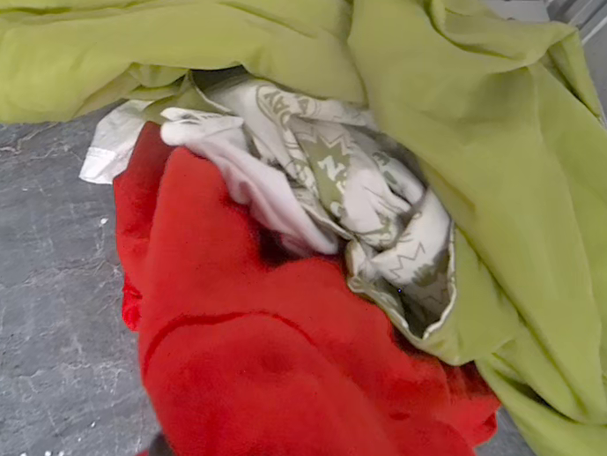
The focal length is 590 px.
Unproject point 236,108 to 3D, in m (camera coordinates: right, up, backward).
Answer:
(-0.036, 0.059, -0.304)

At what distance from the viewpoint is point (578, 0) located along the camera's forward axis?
537 millimetres

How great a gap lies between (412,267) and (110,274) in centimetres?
19.1

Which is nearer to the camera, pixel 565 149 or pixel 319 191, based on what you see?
pixel 319 191

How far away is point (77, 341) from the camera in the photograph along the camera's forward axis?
363mm

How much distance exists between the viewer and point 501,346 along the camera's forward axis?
1.087 feet

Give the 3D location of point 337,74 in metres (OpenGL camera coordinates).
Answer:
(0.017, 0.077, -0.314)

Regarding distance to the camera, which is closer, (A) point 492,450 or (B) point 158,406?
(B) point 158,406

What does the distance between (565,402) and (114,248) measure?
0.875ft

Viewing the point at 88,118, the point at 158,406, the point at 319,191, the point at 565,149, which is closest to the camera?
the point at 158,406

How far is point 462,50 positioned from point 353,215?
0.107 meters

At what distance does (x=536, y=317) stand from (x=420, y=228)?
0.234 ft

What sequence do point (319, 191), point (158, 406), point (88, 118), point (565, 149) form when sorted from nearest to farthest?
1. point (158, 406)
2. point (319, 191)
3. point (565, 149)
4. point (88, 118)

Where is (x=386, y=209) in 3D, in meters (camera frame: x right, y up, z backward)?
(0.038, 0.010, -0.303)

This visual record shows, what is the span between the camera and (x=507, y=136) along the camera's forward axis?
320 mm

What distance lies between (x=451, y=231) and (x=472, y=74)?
77 millimetres

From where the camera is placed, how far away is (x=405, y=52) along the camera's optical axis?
1.014 ft

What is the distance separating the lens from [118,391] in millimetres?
361

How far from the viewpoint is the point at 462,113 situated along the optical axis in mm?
316

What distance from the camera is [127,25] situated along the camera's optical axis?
1.003ft

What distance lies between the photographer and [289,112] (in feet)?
1.004

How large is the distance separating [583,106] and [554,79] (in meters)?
0.024
